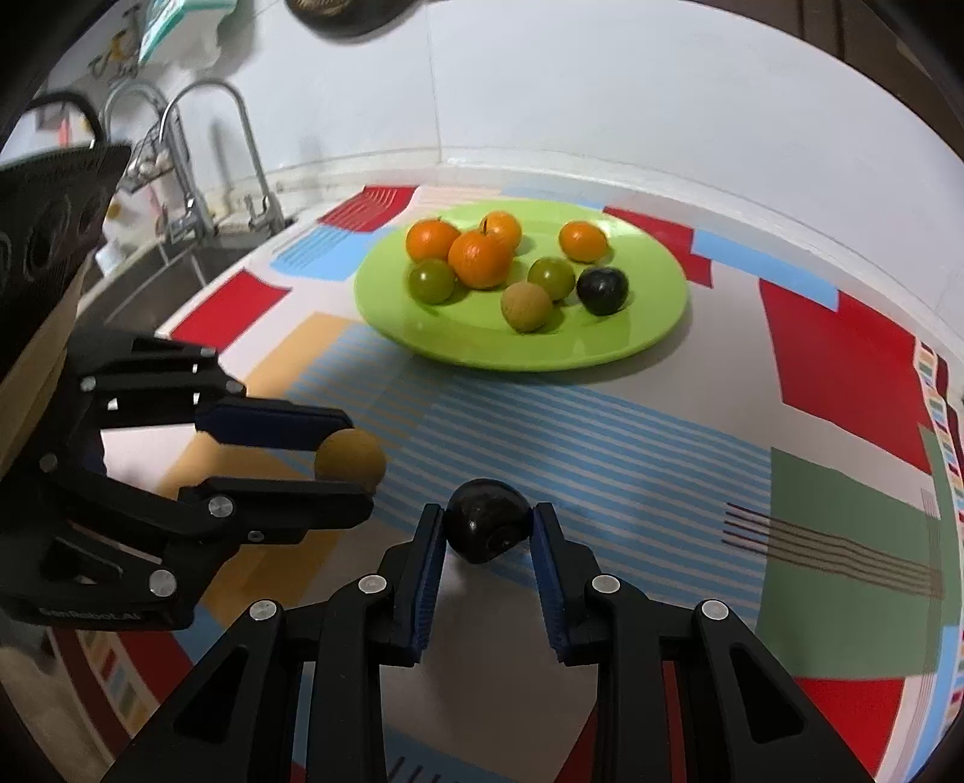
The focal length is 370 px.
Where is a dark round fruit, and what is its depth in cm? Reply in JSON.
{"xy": [487, 517], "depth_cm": 10.3}
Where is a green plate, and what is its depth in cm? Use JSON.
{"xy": [467, 330], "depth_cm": 19.6}
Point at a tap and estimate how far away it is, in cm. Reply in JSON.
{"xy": [269, 215], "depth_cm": 37.5}
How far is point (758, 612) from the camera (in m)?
0.101
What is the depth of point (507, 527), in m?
0.104
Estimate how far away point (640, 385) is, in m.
0.176
